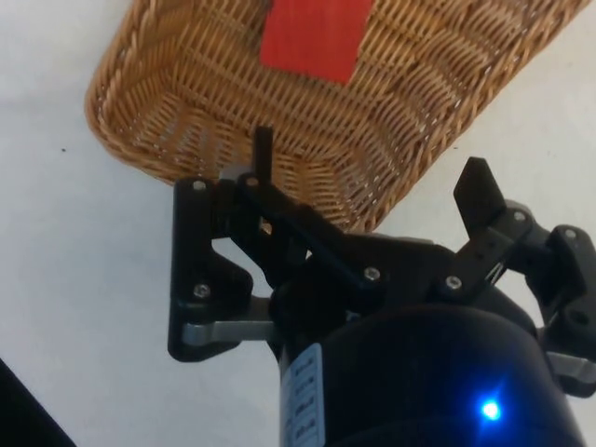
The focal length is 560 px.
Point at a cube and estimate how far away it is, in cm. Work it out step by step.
Location: (315, 36)
Opposite edges: (265, 21), (361, 43)
Span in the image = √((361 − 265)² + (43 − 21)²) = 98 px
Actual span ≈ 4.9 cm
Depth = focal length × actual span ÷ span in the image = 560 × 4.9 ÷ 98 = 28.0 cm
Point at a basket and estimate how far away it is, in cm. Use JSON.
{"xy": [167, 111], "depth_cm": 35.7}
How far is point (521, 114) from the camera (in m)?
0.388
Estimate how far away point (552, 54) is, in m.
0.363
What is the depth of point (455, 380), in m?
0.104
